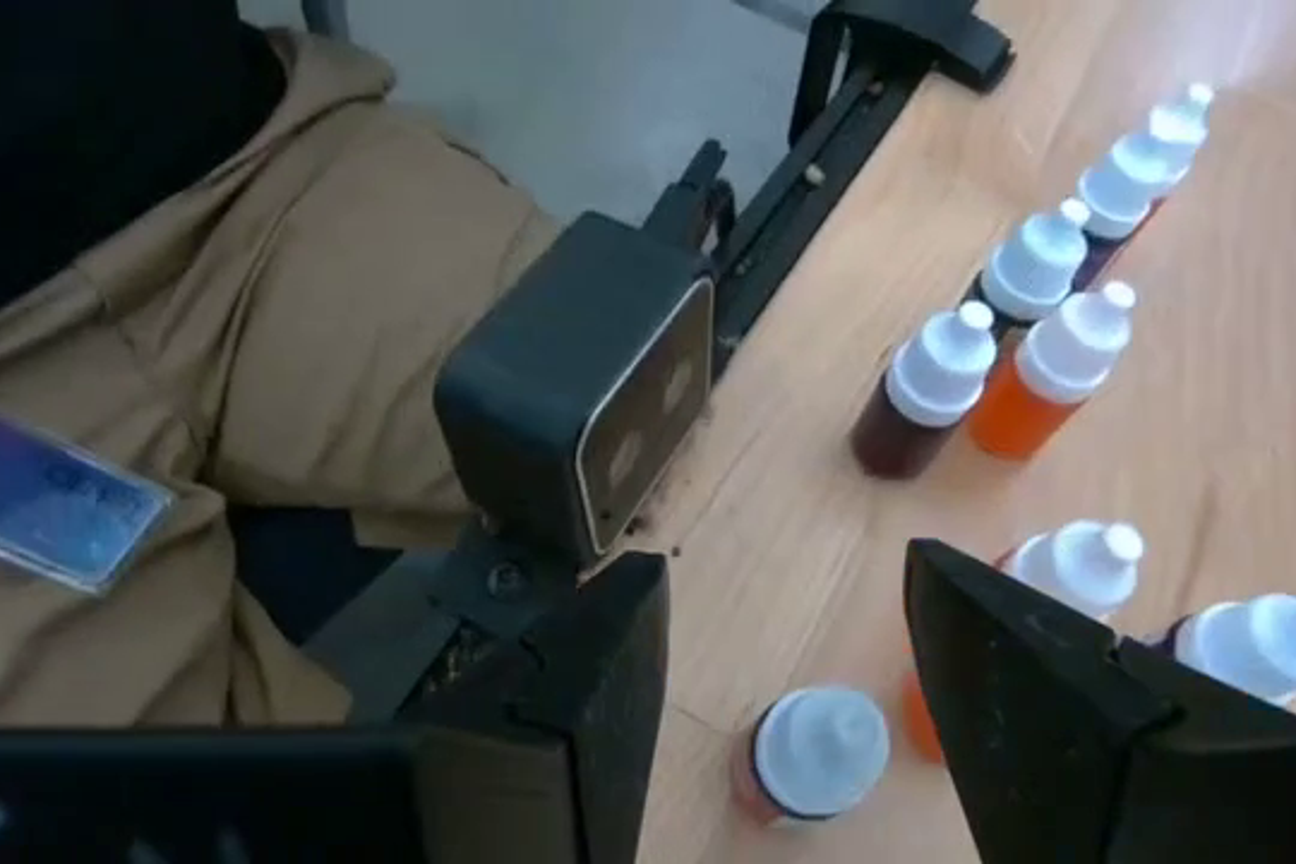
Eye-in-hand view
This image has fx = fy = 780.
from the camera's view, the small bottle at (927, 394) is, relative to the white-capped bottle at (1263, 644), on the left.
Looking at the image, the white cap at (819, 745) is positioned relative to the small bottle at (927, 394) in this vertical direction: down.
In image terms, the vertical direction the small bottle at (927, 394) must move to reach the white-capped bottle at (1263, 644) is down.
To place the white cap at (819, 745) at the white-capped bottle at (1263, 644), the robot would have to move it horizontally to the right in the image.
